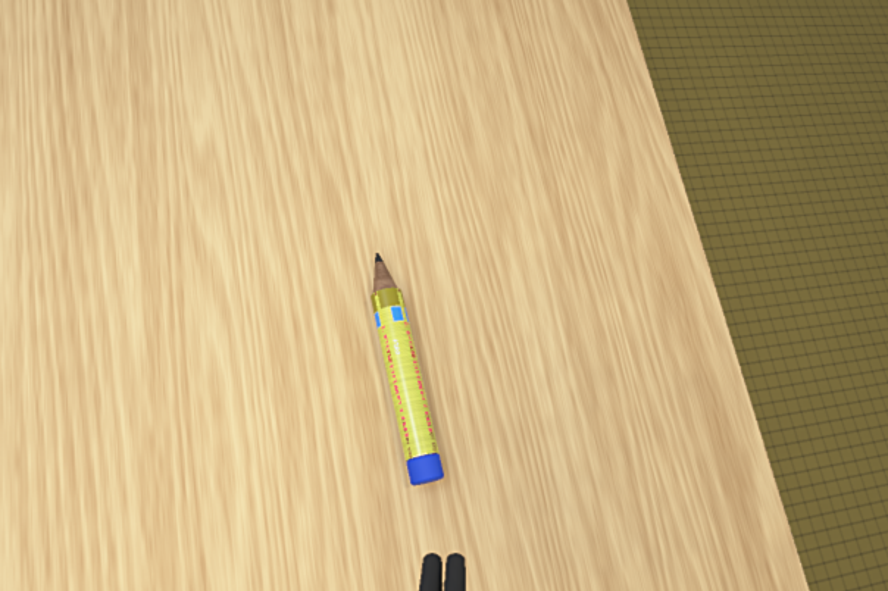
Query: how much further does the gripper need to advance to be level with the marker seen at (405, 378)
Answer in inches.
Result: Approx. 8.5 inches
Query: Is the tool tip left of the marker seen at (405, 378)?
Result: Nope
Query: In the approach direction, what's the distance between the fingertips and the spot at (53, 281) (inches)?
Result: Approx. 9.0 inches
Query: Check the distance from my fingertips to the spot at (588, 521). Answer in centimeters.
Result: Approx. 25.1 centimeters
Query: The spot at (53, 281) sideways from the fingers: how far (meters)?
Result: Left 0.227 meters
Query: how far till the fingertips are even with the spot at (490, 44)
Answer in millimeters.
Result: Approx. 397 millimeters
